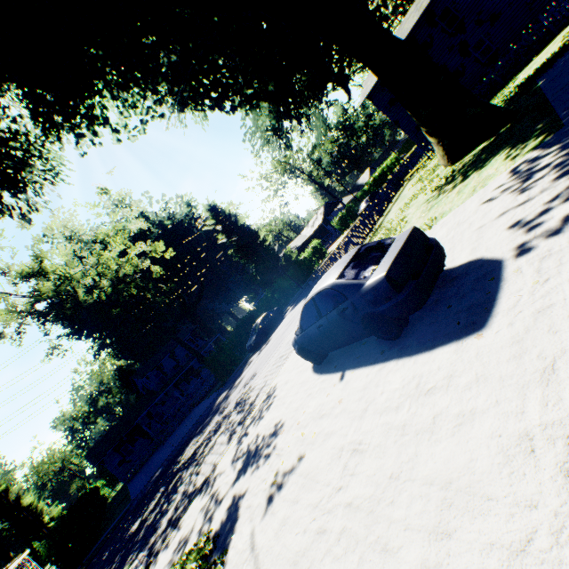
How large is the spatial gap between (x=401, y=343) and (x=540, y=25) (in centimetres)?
2290

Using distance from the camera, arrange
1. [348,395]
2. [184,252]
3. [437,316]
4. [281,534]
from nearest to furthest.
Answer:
[281,534], [437,316], [348,395], [184,252]

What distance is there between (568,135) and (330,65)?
1851cm

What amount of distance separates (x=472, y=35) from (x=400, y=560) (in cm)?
3188

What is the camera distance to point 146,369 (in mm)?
42625

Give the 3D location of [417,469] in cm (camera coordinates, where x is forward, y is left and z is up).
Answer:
(288, -134, -187)

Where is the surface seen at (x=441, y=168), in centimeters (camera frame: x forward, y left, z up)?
(1516, -836, 618)

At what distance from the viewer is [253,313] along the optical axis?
30.9 metres

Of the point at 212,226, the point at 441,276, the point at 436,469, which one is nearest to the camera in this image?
the point at 436,469

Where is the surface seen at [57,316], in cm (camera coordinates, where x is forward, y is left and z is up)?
(2694, 2151, -307)

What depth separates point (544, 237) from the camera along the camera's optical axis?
3.91 m

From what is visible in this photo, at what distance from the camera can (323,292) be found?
238 inches

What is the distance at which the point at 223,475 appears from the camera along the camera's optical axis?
7699mm

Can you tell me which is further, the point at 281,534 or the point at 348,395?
the point at 348,395

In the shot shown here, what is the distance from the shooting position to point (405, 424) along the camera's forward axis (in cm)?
347

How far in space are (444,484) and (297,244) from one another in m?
56.7

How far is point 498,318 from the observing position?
11.5 feet

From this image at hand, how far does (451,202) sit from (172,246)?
5088 centimetres

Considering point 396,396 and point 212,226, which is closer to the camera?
point 396,396

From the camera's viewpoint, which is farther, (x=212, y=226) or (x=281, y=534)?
(x=212, y=226)

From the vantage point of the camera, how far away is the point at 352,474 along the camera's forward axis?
3.60 m

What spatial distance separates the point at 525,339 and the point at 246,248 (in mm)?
38849

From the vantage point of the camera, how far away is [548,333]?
2.78 metres
